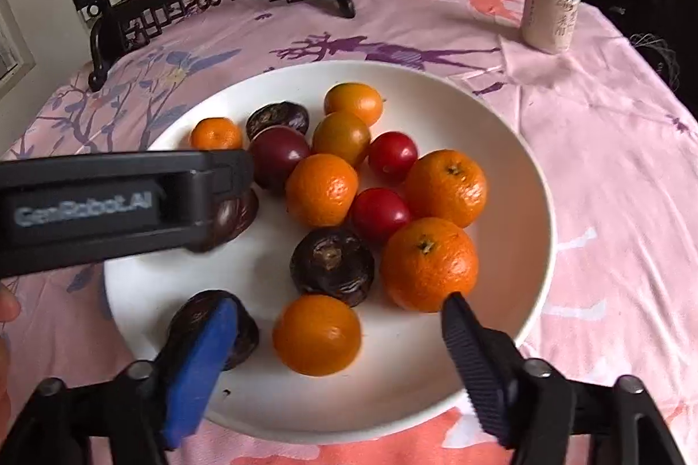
Q: Nudging the chestnut so it sits nearer the image's vertical centre line means moving it which way, left or right?
A. left
B. right
A: B
Q: Which side of centre would the chestnut appear on in a copy of this photo wrongly mirrored left-to-right twice, right or left?
A. right
B. left
A: B
